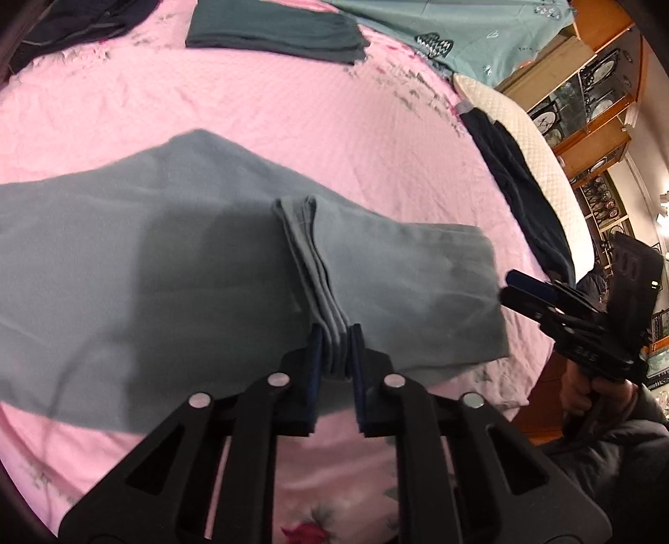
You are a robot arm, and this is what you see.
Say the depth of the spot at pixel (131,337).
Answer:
3.8 in
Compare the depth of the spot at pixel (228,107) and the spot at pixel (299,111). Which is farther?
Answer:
the spot at pixel (299,111)
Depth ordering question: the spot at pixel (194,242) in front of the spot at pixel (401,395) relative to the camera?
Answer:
no
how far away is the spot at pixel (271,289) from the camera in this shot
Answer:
5.5 in
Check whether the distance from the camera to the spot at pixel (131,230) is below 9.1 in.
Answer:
yes
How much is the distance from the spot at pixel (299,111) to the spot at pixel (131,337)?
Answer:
9.2 in
